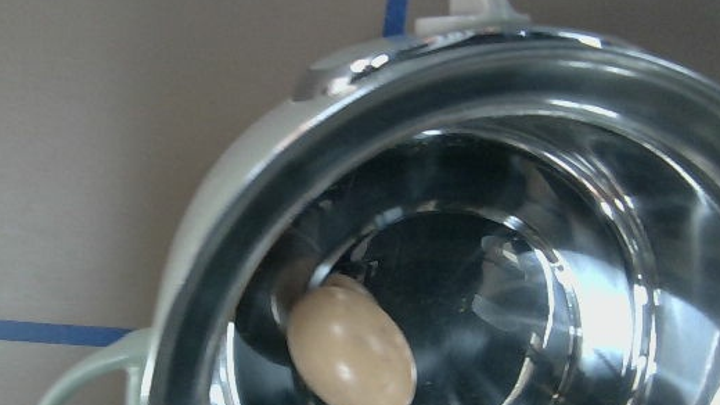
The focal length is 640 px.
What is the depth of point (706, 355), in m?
0.252
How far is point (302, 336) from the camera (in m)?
0.248
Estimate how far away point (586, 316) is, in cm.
28.3
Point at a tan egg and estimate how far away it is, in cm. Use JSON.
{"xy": [351, 352], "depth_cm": 24.2}
